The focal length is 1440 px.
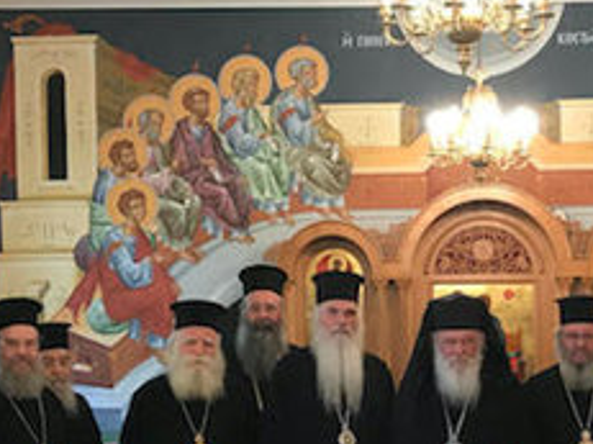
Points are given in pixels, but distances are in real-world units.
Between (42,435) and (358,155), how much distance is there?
3210mm

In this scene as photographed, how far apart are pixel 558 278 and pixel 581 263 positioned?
0.57 ft

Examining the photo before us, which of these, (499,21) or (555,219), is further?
(555,219)

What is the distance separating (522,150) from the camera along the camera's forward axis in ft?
25.7

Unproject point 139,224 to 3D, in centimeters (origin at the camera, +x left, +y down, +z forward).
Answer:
(96, 2, 899)

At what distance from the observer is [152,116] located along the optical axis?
9.02 meters

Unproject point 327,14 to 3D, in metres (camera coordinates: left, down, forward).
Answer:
(-0.20, -1.29, 9.00)

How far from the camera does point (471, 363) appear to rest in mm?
5728

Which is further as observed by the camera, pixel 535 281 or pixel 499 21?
pixel 535 281

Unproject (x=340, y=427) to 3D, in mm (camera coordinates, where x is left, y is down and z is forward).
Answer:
(-194, 904, 6330)

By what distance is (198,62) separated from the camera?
9037 mm

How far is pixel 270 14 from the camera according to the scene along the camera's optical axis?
355 inches

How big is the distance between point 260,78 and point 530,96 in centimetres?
167

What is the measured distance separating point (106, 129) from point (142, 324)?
1.23m

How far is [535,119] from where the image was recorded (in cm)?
842

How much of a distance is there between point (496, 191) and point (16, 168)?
2.97m

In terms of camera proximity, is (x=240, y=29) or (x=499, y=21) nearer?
(x=499, y=21)

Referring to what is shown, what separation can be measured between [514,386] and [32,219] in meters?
4.03

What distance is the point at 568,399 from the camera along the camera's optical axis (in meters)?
6.44

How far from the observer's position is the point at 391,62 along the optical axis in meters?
8.93

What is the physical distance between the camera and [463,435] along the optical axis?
5.87 meters
